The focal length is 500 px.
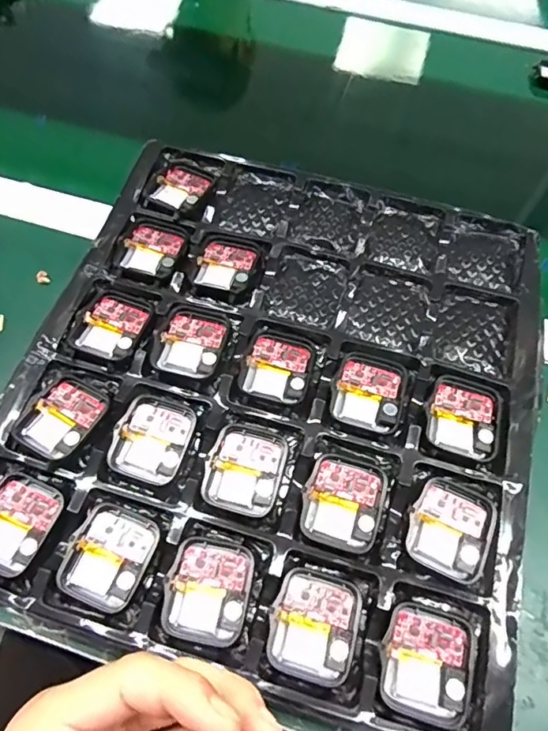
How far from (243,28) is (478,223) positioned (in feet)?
3.56

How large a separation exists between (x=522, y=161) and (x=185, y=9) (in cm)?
78.5

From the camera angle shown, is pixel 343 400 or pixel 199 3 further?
pixel 199 3

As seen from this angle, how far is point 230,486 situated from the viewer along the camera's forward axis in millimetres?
248

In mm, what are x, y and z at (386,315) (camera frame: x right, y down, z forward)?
(67, -30, 296)

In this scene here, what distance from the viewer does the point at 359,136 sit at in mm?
999

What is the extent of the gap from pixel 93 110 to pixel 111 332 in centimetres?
93.5

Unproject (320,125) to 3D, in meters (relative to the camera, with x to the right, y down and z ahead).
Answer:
(0.094, -0.482, 1.003)

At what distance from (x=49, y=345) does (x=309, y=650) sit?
203 millimetres

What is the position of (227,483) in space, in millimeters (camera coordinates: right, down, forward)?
(-23, 59, 249)

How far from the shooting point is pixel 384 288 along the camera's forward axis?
1.001 ft

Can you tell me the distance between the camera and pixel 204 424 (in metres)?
0.26

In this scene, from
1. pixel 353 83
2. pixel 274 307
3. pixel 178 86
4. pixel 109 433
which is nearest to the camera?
pixel 109 433

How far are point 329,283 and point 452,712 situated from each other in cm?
22.2

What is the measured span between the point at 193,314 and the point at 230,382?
50mm

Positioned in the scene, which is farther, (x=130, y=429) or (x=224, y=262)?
(x=224, y=262)

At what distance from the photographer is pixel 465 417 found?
0.26 meters

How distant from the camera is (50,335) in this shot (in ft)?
0.91

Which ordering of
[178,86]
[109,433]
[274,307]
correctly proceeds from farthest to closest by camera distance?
[178,86]
[274,307]
[109,433]

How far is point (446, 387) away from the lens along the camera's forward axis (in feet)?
0.88

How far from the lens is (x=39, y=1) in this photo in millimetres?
826

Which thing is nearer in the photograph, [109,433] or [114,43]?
[109,433]

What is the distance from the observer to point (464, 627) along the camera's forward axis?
0.22 m
